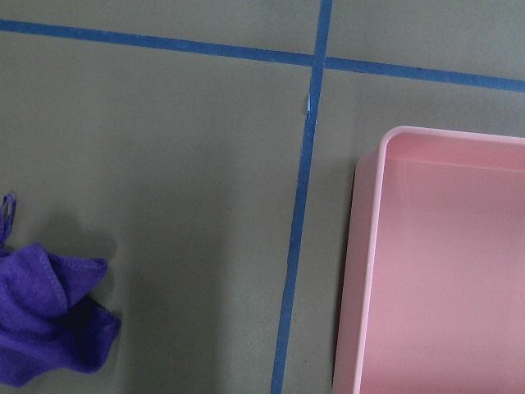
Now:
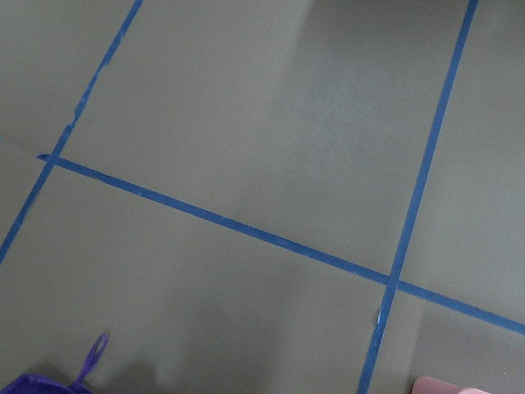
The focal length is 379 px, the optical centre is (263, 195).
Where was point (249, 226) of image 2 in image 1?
[139, 35]
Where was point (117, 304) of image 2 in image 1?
[14, 160]
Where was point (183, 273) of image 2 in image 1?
[76, 108]
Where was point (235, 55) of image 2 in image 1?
out of view
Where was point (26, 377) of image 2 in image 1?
out of view
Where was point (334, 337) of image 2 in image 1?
[262, 138]
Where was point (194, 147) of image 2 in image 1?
out of view
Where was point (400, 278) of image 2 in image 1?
[327, 54]
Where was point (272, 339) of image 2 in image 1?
[195, 155]
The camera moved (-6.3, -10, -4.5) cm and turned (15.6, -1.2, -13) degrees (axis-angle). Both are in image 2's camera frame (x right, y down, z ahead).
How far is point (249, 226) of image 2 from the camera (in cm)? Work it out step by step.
Match in image 1: (139, 35)
Lens distortion: small
Without the rotation = (139, 35) rotated by (-15.6, 1.2, 13) degrees = (182, 126)
Shift in y = 126 - 226 = -100 px
Pixels from centre = 126 - 195 = -69 px
Depth = (focal length * move down - pixels from centre * move ahead) / shift = (379 * (-10) - (-69) * (-4.5)) / (-100) = (-3790 - 310.5) / (-100) = -4100.5 / (-100) = 41.0 cm
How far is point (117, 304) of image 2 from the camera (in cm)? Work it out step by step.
Match in image 1: (14, 160)
Lens distortion: small
Without the rotation = (14, 160) rotated by (-15.6, 1.2, 13) degrees = (29, 209)
Shift in y = 209 - 304 = -95 px
Pixels from centre = 209 - 195 = 14 px
Depth = (focal length * move down - pixels from centre * move ahead) / shift = (379 * (-10) - 14 * (-4.5)) / (-95) = (-3790 - (-63)) / (-95) = -3727 / (-95) = 39.2 cm
